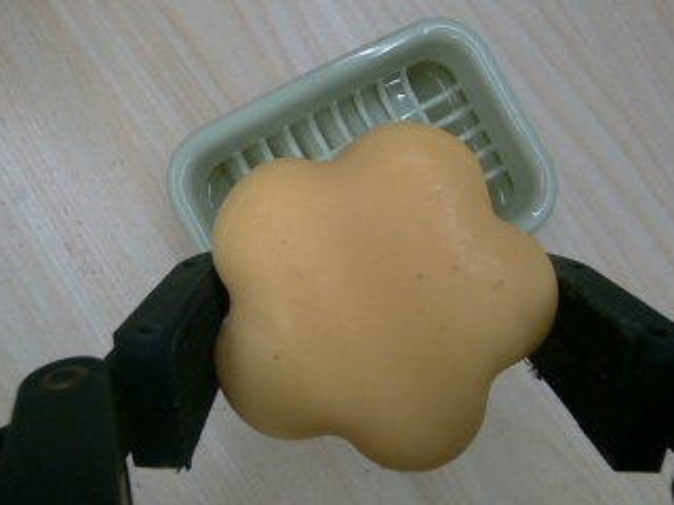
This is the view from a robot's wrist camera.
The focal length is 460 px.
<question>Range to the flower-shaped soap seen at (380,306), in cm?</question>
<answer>around 7.4cm</answer>
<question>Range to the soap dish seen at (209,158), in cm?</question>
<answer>around 15.3cm</answer>
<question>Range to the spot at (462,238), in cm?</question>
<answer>around 7.4cm</answer>
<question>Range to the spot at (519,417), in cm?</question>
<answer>around 18.8cm</answer>
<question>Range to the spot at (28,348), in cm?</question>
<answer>around 17.0cm</answer>
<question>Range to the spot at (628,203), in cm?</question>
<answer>around 19.8cm</answer>
